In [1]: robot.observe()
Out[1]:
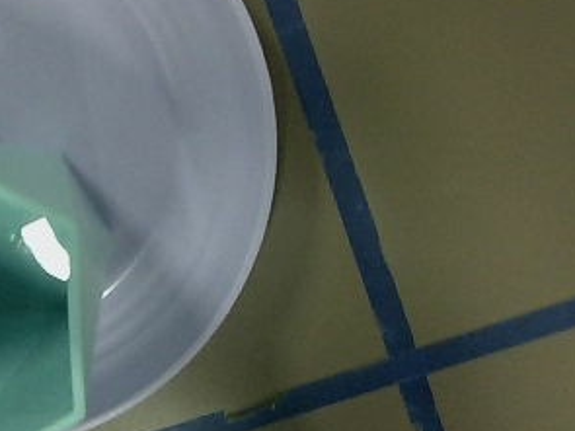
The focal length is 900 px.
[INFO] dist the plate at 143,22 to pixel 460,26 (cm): 10.3
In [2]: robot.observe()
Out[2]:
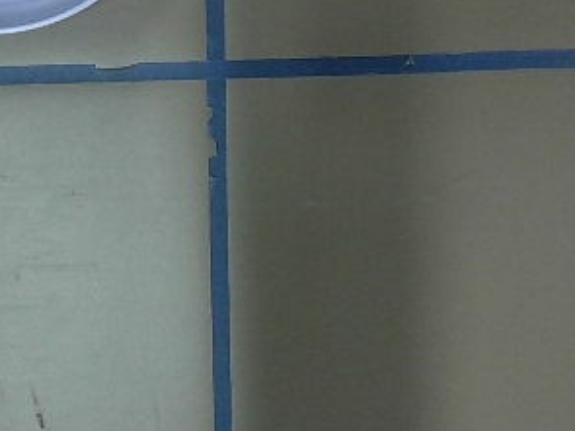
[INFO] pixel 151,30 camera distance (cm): 47.0
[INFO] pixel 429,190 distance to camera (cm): 50.4
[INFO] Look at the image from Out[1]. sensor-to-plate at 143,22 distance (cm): 28.2
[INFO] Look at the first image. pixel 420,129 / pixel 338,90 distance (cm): 3.0
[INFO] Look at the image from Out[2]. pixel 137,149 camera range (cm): 48.3
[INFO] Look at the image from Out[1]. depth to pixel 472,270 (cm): 31.3
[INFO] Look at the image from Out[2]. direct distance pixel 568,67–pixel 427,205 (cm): 10.4
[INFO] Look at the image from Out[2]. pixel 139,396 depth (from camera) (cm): 51.2
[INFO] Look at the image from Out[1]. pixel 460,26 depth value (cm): 29.8
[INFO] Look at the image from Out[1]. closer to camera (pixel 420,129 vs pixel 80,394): pixel 80,394
